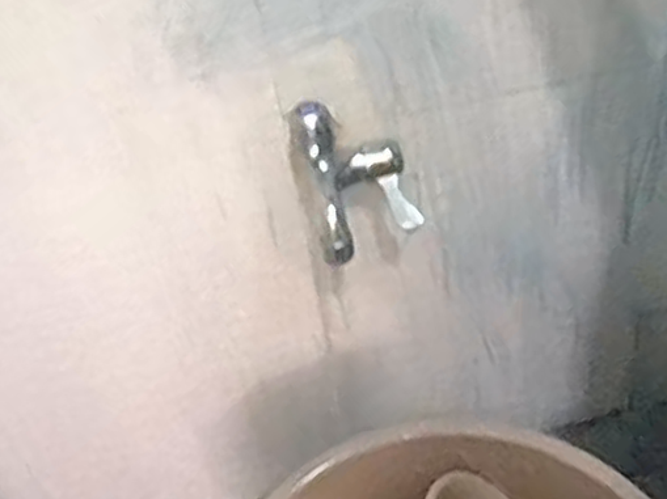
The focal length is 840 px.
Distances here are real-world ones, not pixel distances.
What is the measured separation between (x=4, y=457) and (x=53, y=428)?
2.16 inches

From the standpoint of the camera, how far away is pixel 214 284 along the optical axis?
69.0 centimetres

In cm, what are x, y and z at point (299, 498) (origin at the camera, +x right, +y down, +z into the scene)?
(-2.1, 16.0, 56.1)

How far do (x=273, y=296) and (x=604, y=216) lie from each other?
0.29 meters

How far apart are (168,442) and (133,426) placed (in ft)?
0.12

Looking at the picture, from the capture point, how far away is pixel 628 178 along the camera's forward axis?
2.280 feet

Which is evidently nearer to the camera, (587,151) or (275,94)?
(275,94)

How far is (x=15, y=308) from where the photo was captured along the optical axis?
0.67m

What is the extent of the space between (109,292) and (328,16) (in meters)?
0.29

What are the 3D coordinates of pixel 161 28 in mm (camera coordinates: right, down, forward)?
(-112, -146, 543)

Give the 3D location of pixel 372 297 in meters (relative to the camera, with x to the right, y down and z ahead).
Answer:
(0.035, 0.040, 0.729)

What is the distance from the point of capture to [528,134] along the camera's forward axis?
645 mm

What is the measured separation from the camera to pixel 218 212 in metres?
0.64

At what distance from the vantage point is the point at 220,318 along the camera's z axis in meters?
0.71

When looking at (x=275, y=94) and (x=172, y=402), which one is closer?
(x=275, y=94)

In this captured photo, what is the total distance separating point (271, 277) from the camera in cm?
68.8

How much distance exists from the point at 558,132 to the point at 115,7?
0.34m

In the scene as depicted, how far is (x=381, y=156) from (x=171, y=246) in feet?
0.63

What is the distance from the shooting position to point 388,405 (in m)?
0.80

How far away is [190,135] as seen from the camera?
23.37 inches

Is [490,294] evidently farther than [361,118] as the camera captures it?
Yes

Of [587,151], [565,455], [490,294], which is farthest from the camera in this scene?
[490,294]

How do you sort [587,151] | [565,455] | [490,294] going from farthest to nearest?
[490,294] → [587,151] → [565,455]
